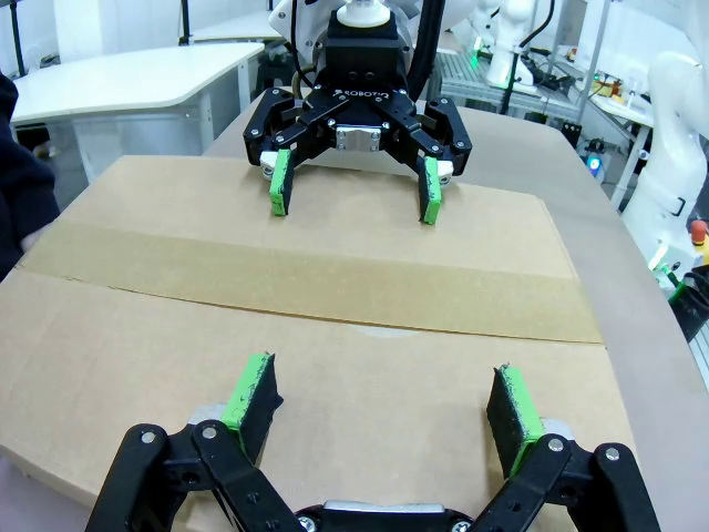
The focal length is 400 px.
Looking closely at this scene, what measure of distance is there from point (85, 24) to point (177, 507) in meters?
1.80

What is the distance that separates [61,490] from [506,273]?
24.1cm

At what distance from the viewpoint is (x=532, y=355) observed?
0.17 meters

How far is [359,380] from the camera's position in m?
0.16

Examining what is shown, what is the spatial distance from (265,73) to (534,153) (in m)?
2.46

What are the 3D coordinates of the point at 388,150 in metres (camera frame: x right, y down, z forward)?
(0.024, -0.087, 0.279)

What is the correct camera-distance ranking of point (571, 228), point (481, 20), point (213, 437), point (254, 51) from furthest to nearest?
point (481, 20), point (254, 51), point (571, 228), point (213, 437)

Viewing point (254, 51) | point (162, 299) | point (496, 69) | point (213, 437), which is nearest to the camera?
point (213, 437)

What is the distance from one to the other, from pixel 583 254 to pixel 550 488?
1.317 ft

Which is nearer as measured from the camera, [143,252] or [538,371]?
[538,371]

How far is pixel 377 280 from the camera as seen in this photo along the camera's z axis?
8.02 inches

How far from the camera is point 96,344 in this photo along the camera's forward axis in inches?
6.01

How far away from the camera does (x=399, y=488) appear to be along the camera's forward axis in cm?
12.0

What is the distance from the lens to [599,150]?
5.982 feet

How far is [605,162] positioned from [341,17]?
2140 millimetres

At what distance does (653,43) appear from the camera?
117.5 centimetres

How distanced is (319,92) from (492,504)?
266mm

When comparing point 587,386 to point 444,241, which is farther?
point 444,241

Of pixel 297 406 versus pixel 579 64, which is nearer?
pixel 297 406

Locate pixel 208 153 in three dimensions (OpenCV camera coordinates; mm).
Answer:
(-204, -166, 520)

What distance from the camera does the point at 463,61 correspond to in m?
1.73

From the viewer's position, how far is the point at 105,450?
116 millimetres

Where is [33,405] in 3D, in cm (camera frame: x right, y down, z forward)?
(-13.4, 5.6, 12.3)
